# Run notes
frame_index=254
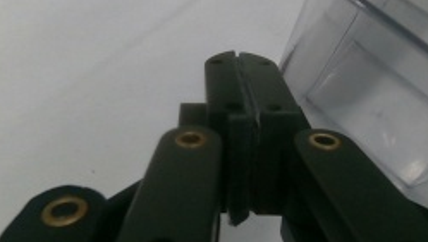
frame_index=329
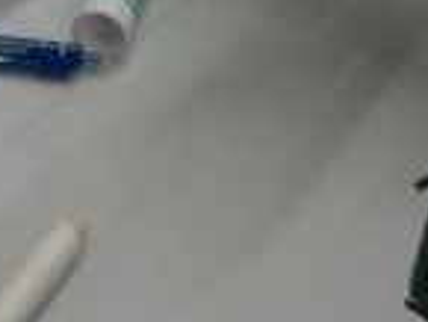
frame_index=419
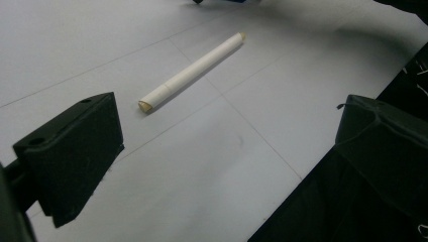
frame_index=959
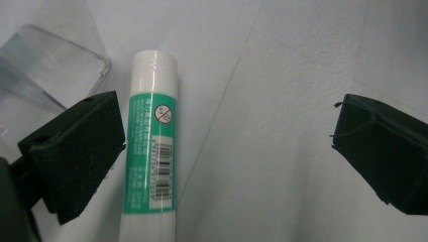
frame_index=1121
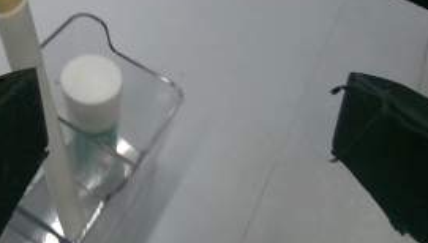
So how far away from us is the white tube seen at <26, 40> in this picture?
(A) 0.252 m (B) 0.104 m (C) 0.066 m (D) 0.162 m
B

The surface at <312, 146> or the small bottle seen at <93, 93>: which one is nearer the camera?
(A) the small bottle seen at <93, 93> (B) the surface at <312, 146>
A

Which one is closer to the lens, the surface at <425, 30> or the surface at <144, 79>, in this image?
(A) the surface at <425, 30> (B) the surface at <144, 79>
B

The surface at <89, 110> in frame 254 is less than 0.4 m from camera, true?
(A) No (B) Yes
B

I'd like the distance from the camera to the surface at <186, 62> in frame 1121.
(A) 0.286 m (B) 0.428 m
A

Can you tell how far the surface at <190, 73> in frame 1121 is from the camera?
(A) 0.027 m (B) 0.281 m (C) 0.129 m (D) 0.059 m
B

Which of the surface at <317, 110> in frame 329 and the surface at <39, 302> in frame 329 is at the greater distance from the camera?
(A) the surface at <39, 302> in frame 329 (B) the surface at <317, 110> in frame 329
B

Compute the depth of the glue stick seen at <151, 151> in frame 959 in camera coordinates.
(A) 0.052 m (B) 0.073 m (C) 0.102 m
C

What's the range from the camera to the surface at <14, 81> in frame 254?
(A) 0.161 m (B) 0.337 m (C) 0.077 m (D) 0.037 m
A

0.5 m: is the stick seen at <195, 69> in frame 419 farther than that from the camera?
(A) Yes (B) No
B

